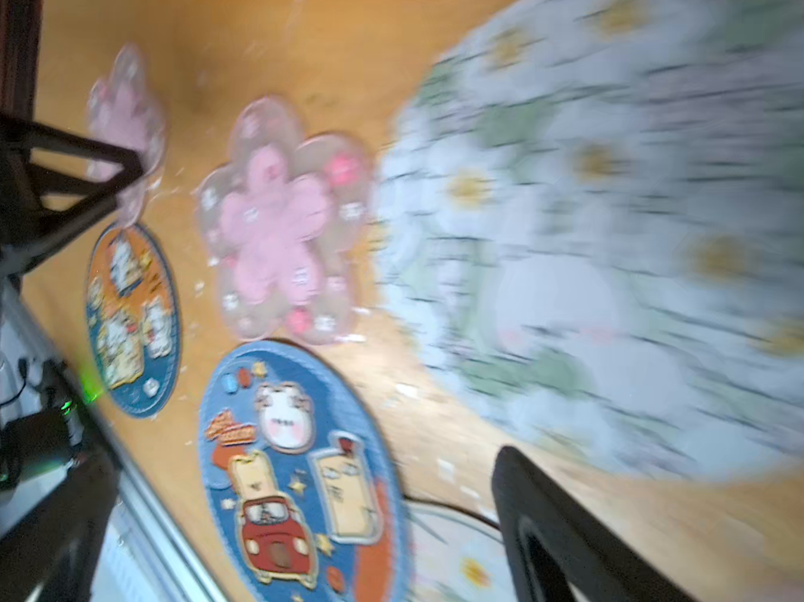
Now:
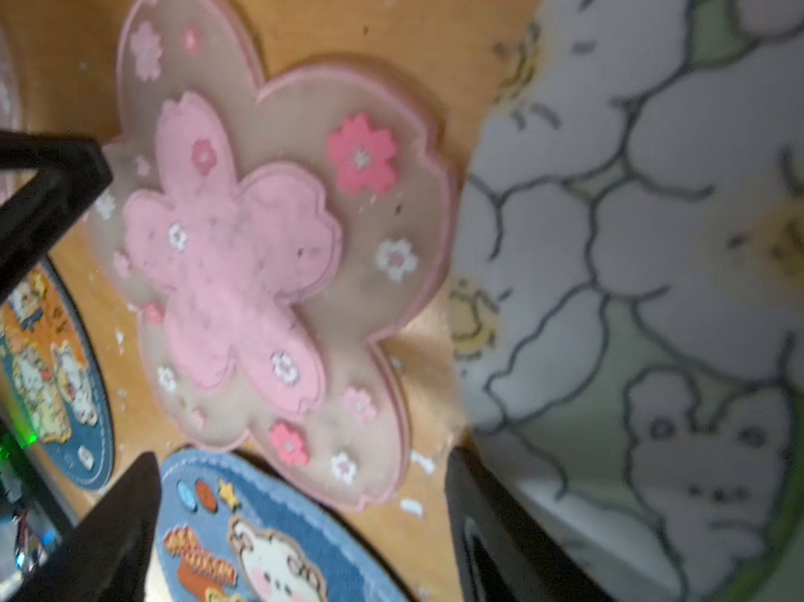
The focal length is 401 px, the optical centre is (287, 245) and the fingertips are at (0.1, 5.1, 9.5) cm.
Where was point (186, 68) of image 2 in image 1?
[269, 133]
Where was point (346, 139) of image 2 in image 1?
[336, 163]
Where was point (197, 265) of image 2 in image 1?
[260, 228]
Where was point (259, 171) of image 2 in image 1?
[298, 178]
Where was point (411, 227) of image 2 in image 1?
[358, 197]
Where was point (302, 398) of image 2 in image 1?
[308, 291]
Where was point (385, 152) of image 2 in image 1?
[350, 168]
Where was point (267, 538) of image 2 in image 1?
[281, 390]
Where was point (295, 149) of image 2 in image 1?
[315, 168]
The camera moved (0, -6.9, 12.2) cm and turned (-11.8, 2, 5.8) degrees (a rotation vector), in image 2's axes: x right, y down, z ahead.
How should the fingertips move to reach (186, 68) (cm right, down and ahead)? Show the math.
Match in image 1: (269, 133)
Lens distortion: small
Corrected for the turn = (269, 133) rotated by (11.8, -2, -5.8) degrees = (236, 40)
Disparity in x = 236 - 186 = 50 px
Pixels from centre = 236 - 287 = -51 px
Depth = (focal length * move right - pixels from centre * move ahead) / disparity = (401 * 0 - (-51) * 12.2) / 50 = (0 - (-622.2)) / 50 = 622.2 / 50 = 12.4 cm
Right of the camera ~ -3.2 cm
Down from the camera ~ -5.1 cm
From the fingertips = (right, down, depth) - fingertips = (-3.2, -5.1, 12.4) - (0.1, 5.1, 9.5) = (-3.3, -10.2, 2.9) cm
Between the fingers? no
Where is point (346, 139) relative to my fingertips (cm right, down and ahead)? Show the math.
Match in image 1: (336, 163)
Lens distortion: small
Corrected for the turn = (336, 163) rotated by (11.8, -2, -5.8) degrees = (311, 68)
Disparity in y = 68 - 139 = -71 px
Pixels from centre = 68 - 245 = -177 px
Depth = (focal length * move down - pixels from centre * move ahead) / disparity = (401 * (-6.9) - (-177) * 12.2) / (-71) = (-2766.9 - (-2159.4)) / (-71) = -607.5 / (-71) = 8.6 cm
Right of the camera ~ 1.3 cm
Down from the camera ~ -2.1 cm
From the fingertips = (right, down, depth) - fingertips = (1.3, -2.1, 8.6) - (0.1, 5.1, 9.5) = (1.2, -7.2, -0.9) cm
Between the fingers? no
